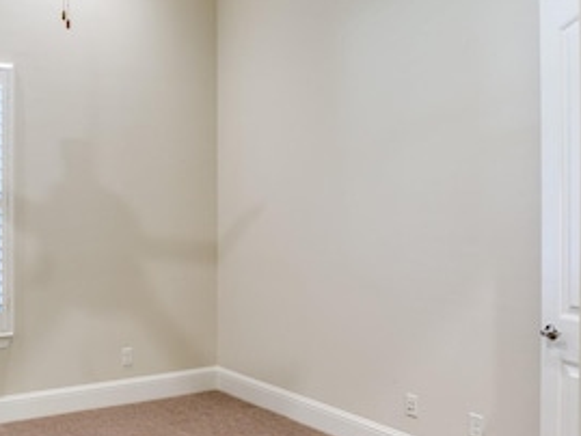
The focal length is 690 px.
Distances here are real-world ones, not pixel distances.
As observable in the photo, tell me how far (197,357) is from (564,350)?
8.92 feet

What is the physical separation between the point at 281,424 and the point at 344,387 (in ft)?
1.72

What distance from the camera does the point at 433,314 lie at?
12.5ft

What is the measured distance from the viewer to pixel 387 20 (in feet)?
13.2

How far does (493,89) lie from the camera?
3537mm

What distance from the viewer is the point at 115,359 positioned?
15.4ft

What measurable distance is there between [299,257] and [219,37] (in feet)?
5.98

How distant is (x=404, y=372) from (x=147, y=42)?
277 centimetres

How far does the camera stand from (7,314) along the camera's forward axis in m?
4.13

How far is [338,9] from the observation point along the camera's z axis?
169 inches

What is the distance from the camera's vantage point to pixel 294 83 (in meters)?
4.59

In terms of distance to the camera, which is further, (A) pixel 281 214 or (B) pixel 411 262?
(A) pixel 281 214

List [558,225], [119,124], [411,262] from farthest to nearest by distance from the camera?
1. [119,124]
2. [411,262]
3. [558,225]

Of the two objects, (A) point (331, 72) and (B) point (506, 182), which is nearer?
(B) point (506, 182)

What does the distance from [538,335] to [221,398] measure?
240cm

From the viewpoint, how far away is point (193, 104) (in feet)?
16.7

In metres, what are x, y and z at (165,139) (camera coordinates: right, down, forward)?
(-0.91, -0.57, 4.94)

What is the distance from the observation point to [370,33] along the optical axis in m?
4.11

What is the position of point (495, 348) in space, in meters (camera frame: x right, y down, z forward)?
(0.93, 0.61, 3.53)

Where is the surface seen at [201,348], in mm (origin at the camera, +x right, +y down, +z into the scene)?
(-677, 976, 5171)

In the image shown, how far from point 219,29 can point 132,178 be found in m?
1.35

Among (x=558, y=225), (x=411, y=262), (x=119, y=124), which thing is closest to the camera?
(x=558, y=225)

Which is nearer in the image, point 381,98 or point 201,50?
point 381,98
